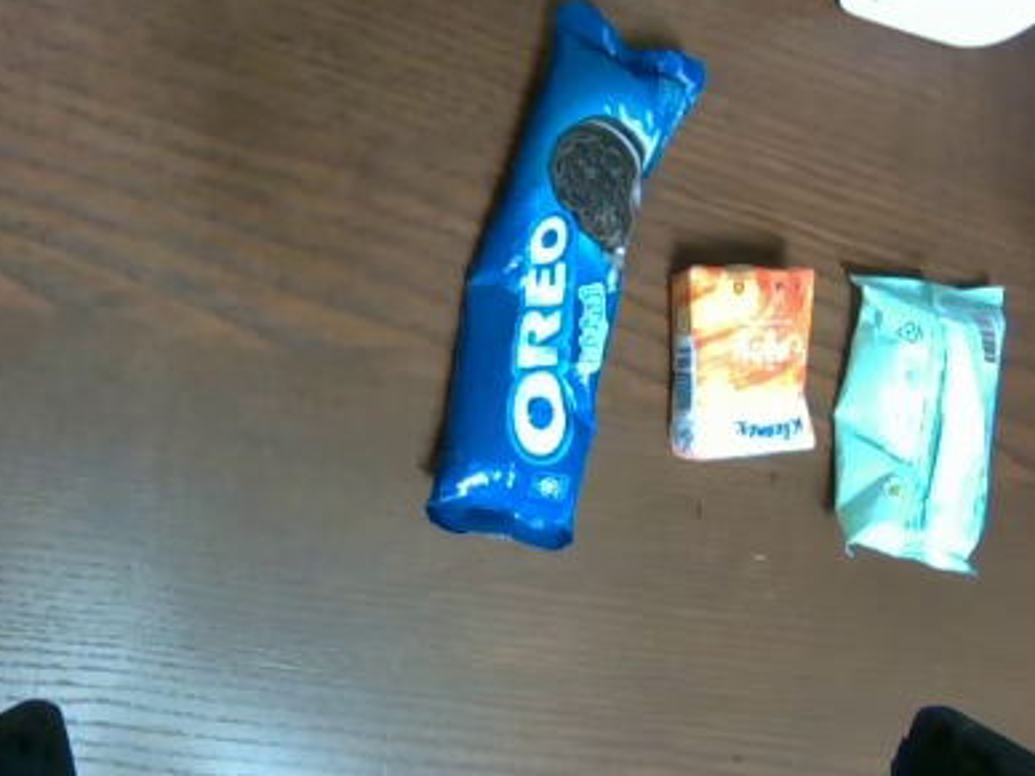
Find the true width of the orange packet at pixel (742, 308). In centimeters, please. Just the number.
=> 5.0
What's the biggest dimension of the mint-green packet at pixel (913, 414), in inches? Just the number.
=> 4.6
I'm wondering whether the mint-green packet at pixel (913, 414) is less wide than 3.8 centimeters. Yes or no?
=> no
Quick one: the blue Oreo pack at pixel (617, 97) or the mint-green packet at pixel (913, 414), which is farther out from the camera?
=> mint-green packet
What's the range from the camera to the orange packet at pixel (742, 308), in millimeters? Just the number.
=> 330
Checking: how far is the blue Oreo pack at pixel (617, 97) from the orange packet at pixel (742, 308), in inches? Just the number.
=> 3.6
